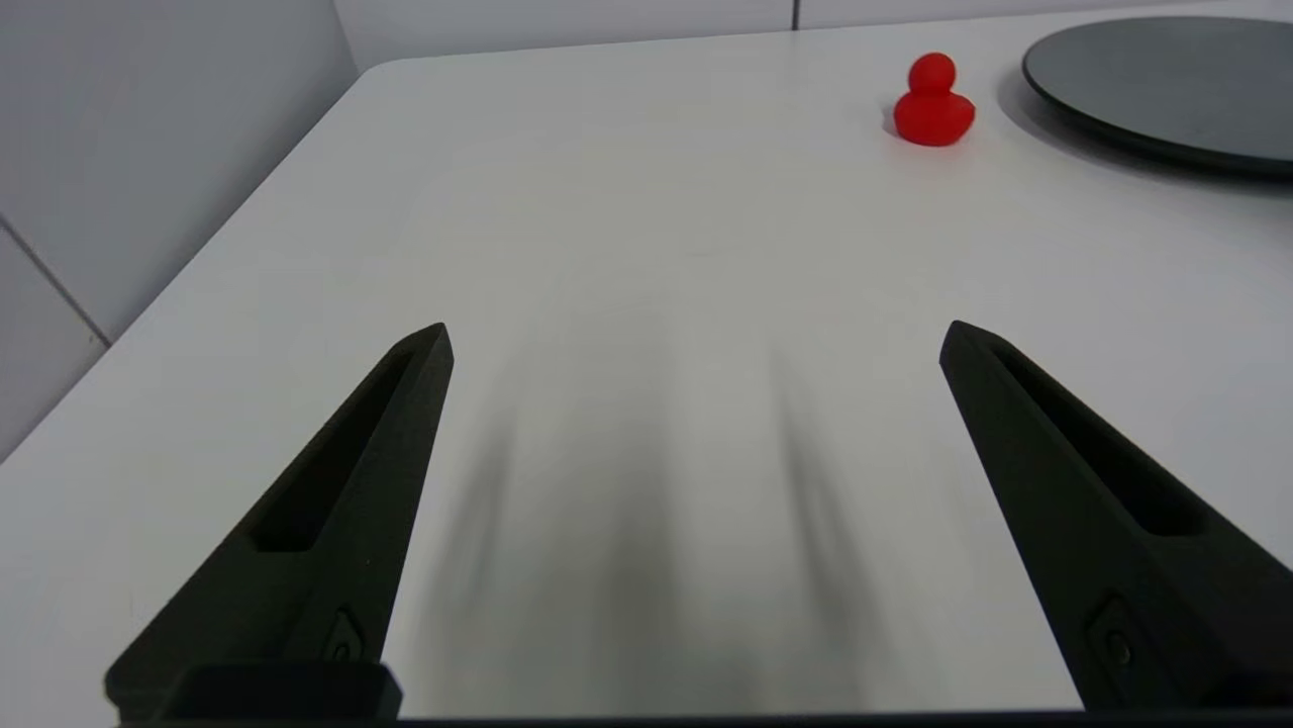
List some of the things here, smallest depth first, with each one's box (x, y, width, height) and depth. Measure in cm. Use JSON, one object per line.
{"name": "red toy", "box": [894, 53, 81, 94], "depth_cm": 37.5}
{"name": "dark gray round plate", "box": [1023, 17, 270, 159], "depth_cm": 40.0}

